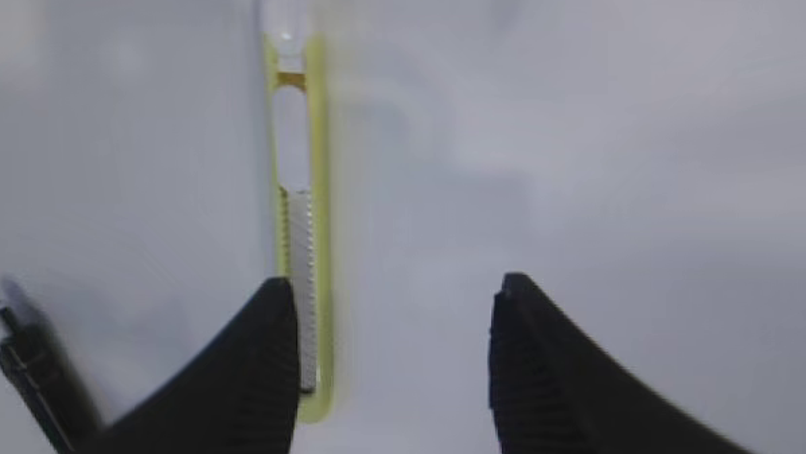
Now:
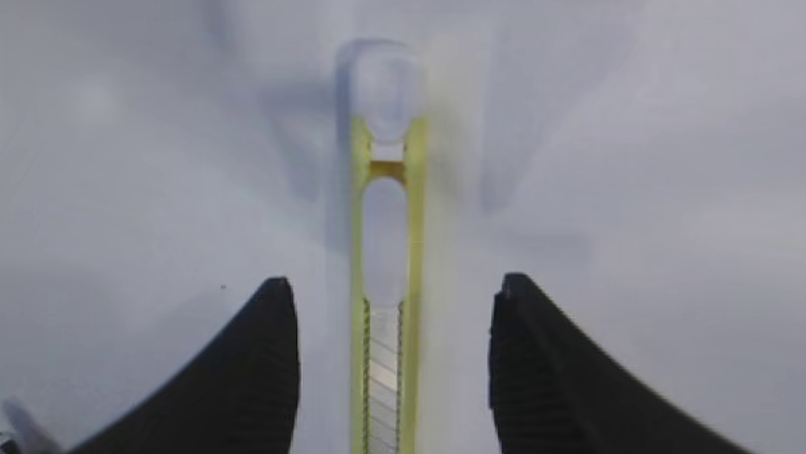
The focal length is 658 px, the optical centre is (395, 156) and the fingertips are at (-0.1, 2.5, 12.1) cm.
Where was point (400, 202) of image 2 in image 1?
[303, 106]
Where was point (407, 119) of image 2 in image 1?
[303, 38]
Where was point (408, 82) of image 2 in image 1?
[303, 9]
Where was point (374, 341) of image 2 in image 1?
[292, 222]
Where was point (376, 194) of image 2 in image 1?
[283, 99]
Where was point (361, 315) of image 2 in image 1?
[278, 201]
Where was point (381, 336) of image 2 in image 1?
[297, 218]
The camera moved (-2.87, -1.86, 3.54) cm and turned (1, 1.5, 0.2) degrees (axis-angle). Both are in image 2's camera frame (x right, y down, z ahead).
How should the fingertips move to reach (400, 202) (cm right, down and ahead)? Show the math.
Same point in image 1: (303, 106)
Lens distortion: small
Without the rotation = (303, 106) rotated by (-1, -1.5, -0.2) degrees = (285, 118)
Parallax in x = 285 - 400 = -115 px
Pixels from centre = 285 - 395 = -110 px
Depth = (focal length × move right - pixels from centre × move ahead) / parallax = (658 × (-2.87) - (-110) × 3.54) / (-115) = (-1888.46 - (-389.4)) / (-115) = -1499.06 / (-115) = 13.0 cm
Right of the camera = (x - centre x) × depth / focal length = (400 - 395) × 13.0 / 658 = 0.1 cm
Down from the camera = (y - centre y) × depth / focal length = (202 - 156) × 13.0 / 658 = 0.9 cm
From the fingertips = (right, down, depth) - fingertips = (0.1, 0.9, 13.0) - (-0.1, 2.5, 12.1) = (0.2, -1.6, 0.9) cm
Between the fingers? maybe
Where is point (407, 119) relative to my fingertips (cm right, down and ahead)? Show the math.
Same point in image 1: (303, 38)
Lens distortion: small
Without the rotation = (303, 38) rotated by (-1, -1.5, -0.2) degrees = (285, 50)
Parallax in x = 285 - 407 = -122 px
Pixels from centre = 285 - 395 = -110 px
Depth = (focal length × move right - pixels from centre × move ahead) / parallax = (658 × (-2.87) - (-110) × 3.54) / (-122) = (-1888.46 - (-389.4)) / (-122) = -1499.06 / (-122) = 12.3 cm
Right of the camera = (x - centre x) × depth / focal length = (407 - 395) × 12.3 / 658 = 0.2 cm
Down from the camera = (y - centre y) × depth / focal length = (119 - 156) × 12.3 / 658 = -0.7 cm
From the fingertips = (right, down, depth) - fingertips = (0.2, -0.7, 12.3) - (-0.1, 2.5, 12.1) = (0.3, -3.2, 0.2) cm
Between the fingers? no
